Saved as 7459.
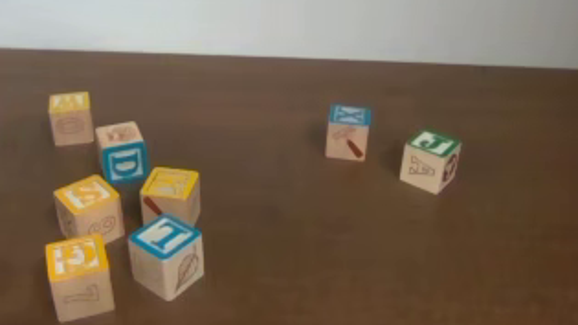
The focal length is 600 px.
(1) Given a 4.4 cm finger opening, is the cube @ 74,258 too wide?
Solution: No.
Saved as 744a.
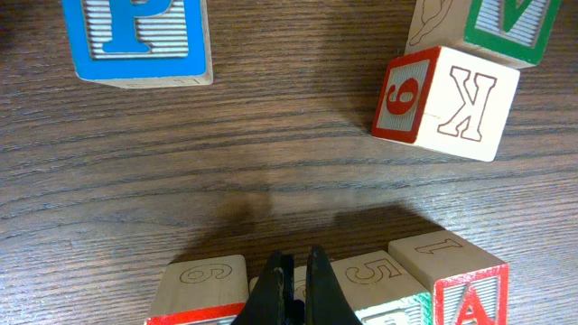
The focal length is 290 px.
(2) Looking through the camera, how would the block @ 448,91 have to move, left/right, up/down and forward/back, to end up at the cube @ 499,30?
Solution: Right: 1.5 cm, then up: 1.8 cm, then back: 0.1 cm.
